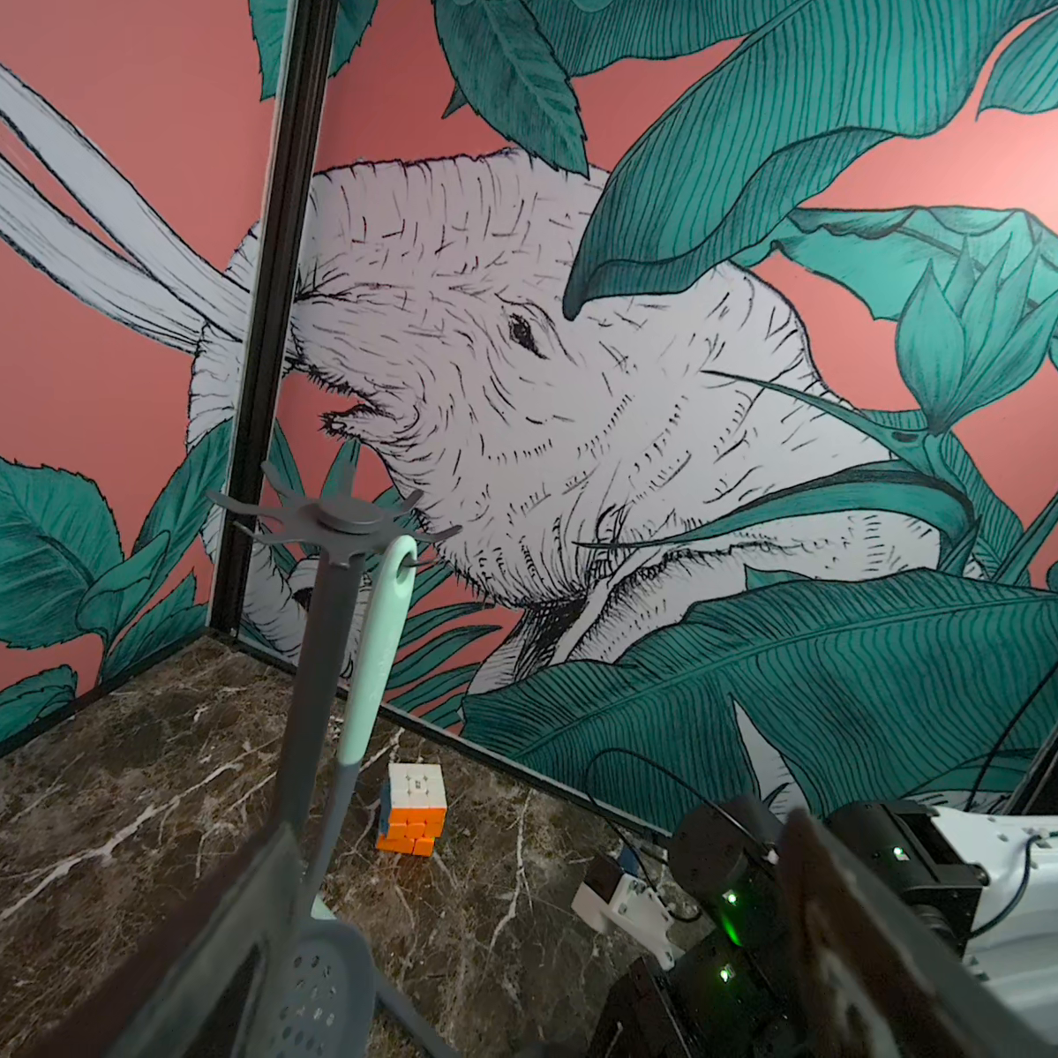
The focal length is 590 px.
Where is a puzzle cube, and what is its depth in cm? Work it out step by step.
Pixel: (410, 813)
Endpoints: (381, 803), (446, 812)
Span in pixels = sqrt((446 - 381)^2 + (812 - 803)^2) = 66 px
Actual span: about 6.3 cm
Depth = focal length * actual span / span in pixels = 590 * 6.3 / 66 = 56.3 cm
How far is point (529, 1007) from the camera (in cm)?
49.7
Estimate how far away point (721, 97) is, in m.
0.59
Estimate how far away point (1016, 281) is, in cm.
56.7
